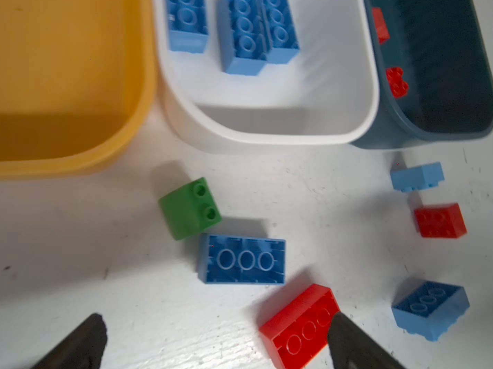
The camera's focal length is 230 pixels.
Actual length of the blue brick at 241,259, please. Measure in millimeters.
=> Approximately 67mm.
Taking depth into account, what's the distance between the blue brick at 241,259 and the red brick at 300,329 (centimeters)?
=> Approximately 6.7cm.
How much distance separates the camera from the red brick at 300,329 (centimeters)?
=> Approximately 17.7cm.
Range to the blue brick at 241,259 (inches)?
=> Approximately 7.0in.
